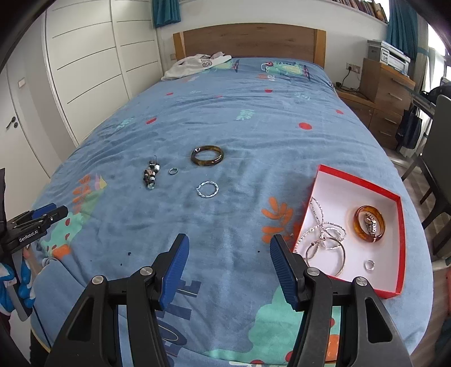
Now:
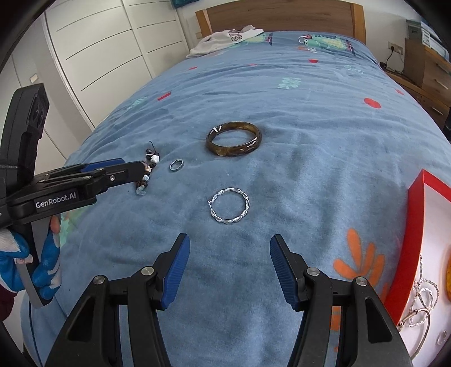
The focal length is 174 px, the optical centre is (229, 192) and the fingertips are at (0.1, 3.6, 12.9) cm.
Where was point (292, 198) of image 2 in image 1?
[239, 183]
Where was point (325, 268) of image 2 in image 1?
[257, 212]
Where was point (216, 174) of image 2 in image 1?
[199, 175]
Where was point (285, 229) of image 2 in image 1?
[236, 197]
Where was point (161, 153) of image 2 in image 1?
[161, 164]
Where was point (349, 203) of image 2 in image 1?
[270, 185]
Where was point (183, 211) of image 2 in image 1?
[182, 194]
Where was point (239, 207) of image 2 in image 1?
[213, 190]
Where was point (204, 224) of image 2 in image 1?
[195, 199]
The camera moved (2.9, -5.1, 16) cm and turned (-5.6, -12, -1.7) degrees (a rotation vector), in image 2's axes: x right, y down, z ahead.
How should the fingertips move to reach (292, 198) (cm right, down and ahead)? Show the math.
Same point in image 1: (239, 183)
Lens distortion: small
Corrected for the turn = (239, 183) rotated by (5.6, 12, 1.7) degrees = (277, 166)
Disparity in y = 166 − 198 = -32 px
Pixels from centre = 166 − 192 = -26 px
Depth = (focal length × move down − pixels from centre × move ahead) ÷ disparity = (174 × (-5.1) − (-26) × 16) ÷ (-32) = (-887.4 − (-416)) ÷ (-32) = -471.4 ÷ (-32) = 14.7 cm
Right of the camera ≈ 5.6 cm
Down from the camera ≈ 0.5 cm
Offset = (right, down, depth) − fingertips = (5.6, 0.5, 14.7) − (0.1, 3.6, 12.9) = (5.5, -3.1, 1.8) cm
Is that point where the fingertips would close? no
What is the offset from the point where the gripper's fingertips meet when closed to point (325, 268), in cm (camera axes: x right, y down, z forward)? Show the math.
Same point in image 1: (257, 212)
Lens distortion: too large to triangulate
Depth ≈ 11.3 cm
Right of the camera ≈ 7.6 cm
Down from the camera ≈ 6.0 cm
Offset = (right, down, depth) − fingertips = (7.6, 6.0, 11.3) − (0.1, 3.6, 12.9) = (7.5, 2.4, -1.6) cm
Is that point where the fingertips would close? no
